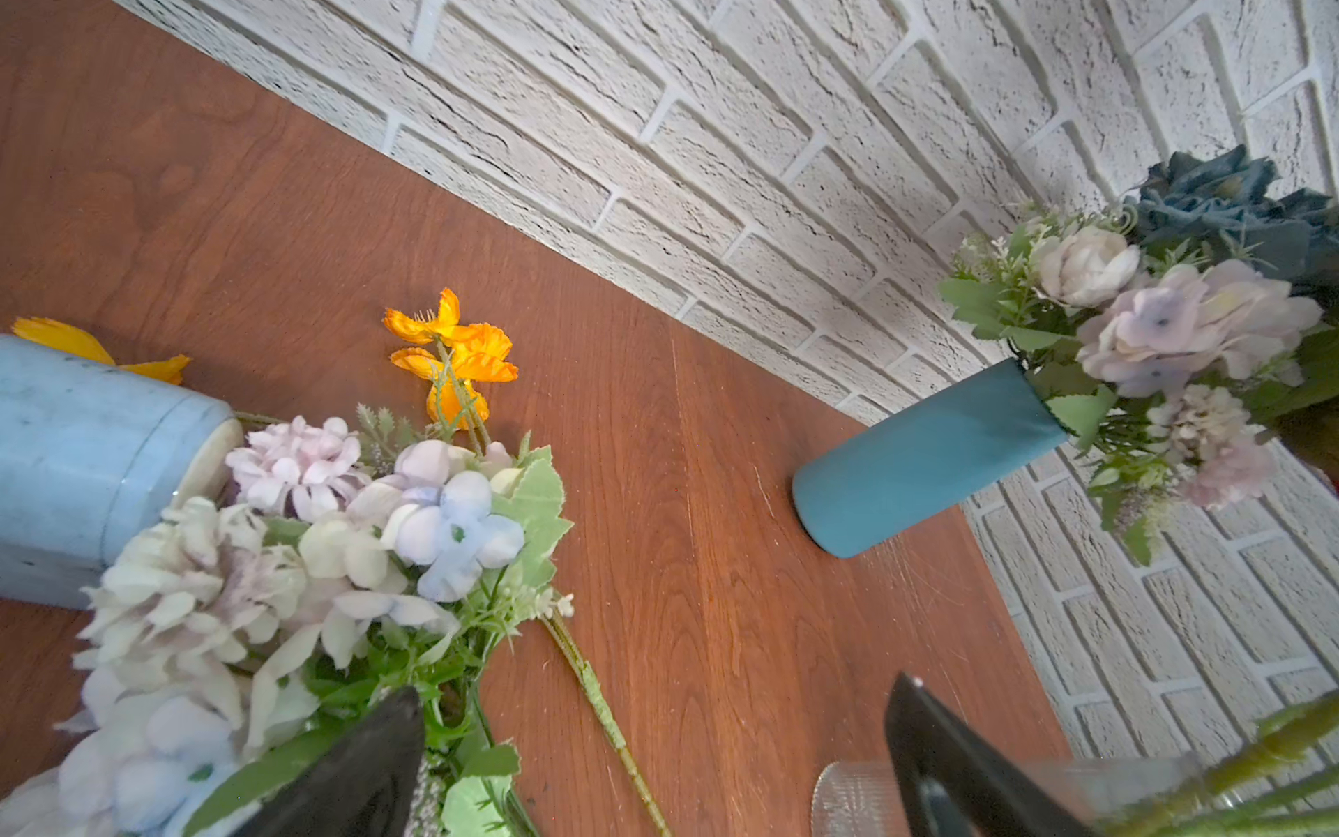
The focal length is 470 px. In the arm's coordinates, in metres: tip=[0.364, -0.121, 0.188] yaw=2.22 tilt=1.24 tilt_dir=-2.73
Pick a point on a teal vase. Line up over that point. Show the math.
Teal vase: pixel (928, 457)
Going straight down, the gripper lands at: (467, 780)
Offset right in the image ~ 0.305 m
Offset up in the image ~ 0.214 m
Image right, in the arm's axes = (cos(yaw), sin(yaw)) = (cos(2.22), sin(2.22)) = (-0.605, 0.797)
Image up, in the arm's axes = (-sin(yaw), cos(yaw)) = (-0.797, -0.605)
Move = offset right * image right + offset up * image up = 0.305 * (-0.605, 0.797) + 0.214 * (-0.797, -0.605) = (-0.355, 0.114) m
Goal = tip + move = (0.364, -0.121) + (-0.355, 0.114) = (0.009, -0.007) m
Length of the move = sqrt((-0.355)**2 + 0.114**2) = 0.373 m
Already lined up (within 0.02 m)? 0.373 >= 0.02, so no
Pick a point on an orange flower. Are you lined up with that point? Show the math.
Orange flower: pixel (452, 347)
Going straight down, the gripper lands at: (467, 780)
Offset right in the image ~ -0.054 m
Offset up in the image ~ 0.213 m
Image right, in the arm's axes = (cos(yaw), sin(yaw)) = (cos(2.22), sin(2.22)) = (-0.605, 0.797)
Image up, in the arm's axes = (-sin(yaw), cos(yaw)) = (-0.797, -0.605)
Move = offset right * image right + offset up * image up = -0.054 * (-0.605, 0.797) + 0.213 * (-0.797, -0.605) = (-0.137, -0.172) m
Goal = tip + move = (0.364, -0.121) + (-0.137, -0.172) = (0.227, -0.293) m
Length of the move = sqrt((-0.137)**2 + (-0.172)**2) = 0.220 m
Lined up (within 0.02 m)? 0.220 >= 0.02, so no
